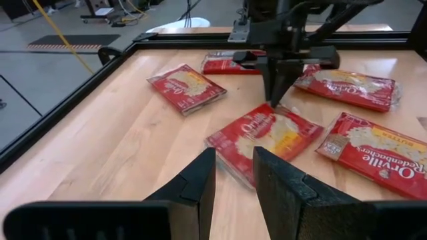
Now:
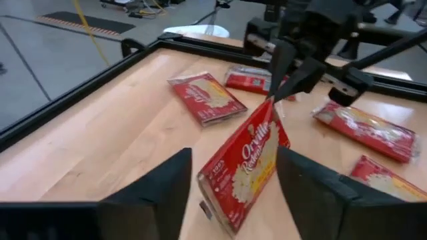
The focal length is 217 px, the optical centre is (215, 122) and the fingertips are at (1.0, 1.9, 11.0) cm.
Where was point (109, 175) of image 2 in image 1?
[99, 178]
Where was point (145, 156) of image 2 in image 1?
[132, 153]
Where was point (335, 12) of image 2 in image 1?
out of view
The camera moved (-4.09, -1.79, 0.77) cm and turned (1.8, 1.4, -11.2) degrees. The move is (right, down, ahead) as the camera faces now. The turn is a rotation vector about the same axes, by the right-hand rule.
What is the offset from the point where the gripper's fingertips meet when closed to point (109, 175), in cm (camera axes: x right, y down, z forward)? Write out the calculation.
Same point in image 1: (99, 178)
Lens distortion: small
Corrected for the turn = (99, 178) rotated by (-1.8, -1.4, 11.2) degrees = (82, 161)
Parallax in x = 82 - 109 = -27 px
Pixels from centre = 82 - 215 = -133 px
Depth = (focal length * move right - pixels from centre * move ahead) / parallax = (217 * (-4.09) - (-133) * 0.77) / (-27) = (-887.53 - (-102.41)) / (-27) = -785.12 / (-27) = 29.1 cm
Right of the camera: about -14.4 cm
Down from the camera: about 7.2 cm
Offset = (right, down, depth) - fingertips = (-14.4, 7.2, 29.1) - (1.0, 1.9, 11.0) = (-15.4, 5.3, 18.1) cm
Between the fingers? no
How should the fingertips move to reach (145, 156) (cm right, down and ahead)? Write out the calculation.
Same point in image 1: (132, 153)
Lens distortion: small
Corrected for the turn = (132, 153) rotated by (-1.8, -1.4, 11.2) degrees = (120, 143)
Parallax in x = 120 - 145 = -25 px
Pixels from centre = 120 - 215 = -95 px
Depth = (focal length * move right - pixels from centre * move ahead) / parallax = (217 * (-4.09) - (-95) * 0.77) / (-25) = (-887.53 - (-73.15)) / (-25) = -814.38 / (-25) = 32.6 cm
Right of the camera = (x - centre x) * depth / focal length = (145 - 215) * 32.6 / 217 = -10.5 cm
Down from the camera = (y - centre y) * depth / focal length = (156 - 122) * 32.6 / 217 = 5.1 cm
Offset = (right, down, depth) - fingertips = (-10.5, 5.1, 32.6) - (1.0, 1.9, 11.0) = (-11.5, 3.2, 21.6) cm
Between the fingers? no
